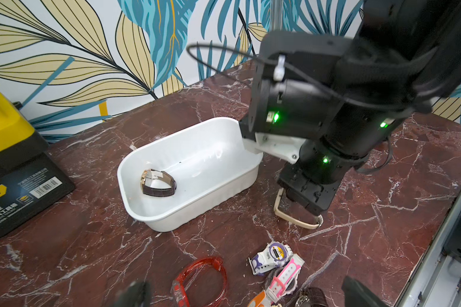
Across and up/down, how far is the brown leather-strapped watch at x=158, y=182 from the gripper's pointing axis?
Left by 6.5 inches, down by 3.7 inches

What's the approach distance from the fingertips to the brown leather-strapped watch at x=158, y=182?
About 10.6 inches

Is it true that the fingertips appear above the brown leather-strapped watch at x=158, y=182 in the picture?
No

